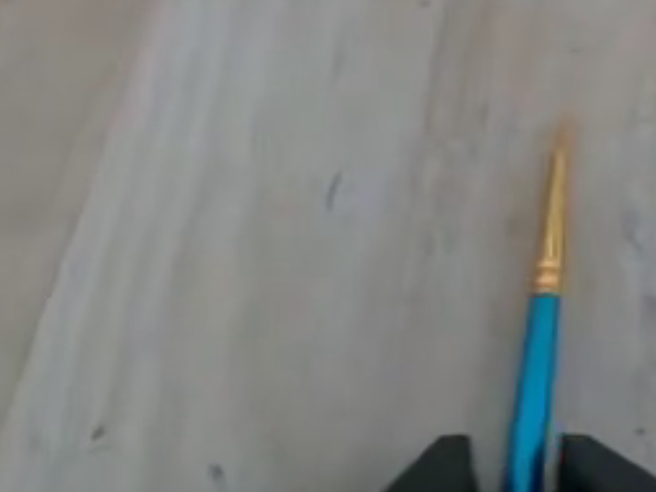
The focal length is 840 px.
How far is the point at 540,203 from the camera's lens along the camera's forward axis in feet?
0.332

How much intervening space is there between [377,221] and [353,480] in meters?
0.031

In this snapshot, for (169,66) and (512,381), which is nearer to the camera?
(512,381)

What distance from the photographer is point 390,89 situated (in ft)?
0.381

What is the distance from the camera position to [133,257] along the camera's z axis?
0.346 feet

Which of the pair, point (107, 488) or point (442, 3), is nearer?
point (107, 488)

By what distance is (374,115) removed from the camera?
0.374 ft

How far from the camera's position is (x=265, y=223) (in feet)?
0.353

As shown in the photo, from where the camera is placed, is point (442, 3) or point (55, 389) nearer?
point (55, 389)

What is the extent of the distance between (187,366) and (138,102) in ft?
0.119

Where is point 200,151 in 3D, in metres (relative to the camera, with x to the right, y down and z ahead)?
(-0.016, -0.012, 0.111)

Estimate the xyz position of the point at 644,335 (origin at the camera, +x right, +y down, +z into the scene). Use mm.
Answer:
(37, 11, 95)

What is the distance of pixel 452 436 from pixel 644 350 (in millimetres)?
25

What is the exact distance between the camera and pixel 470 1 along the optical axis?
123mm

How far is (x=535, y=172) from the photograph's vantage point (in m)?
0.103

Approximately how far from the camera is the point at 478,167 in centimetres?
10.4

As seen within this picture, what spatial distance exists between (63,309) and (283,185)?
3.1 centimetres
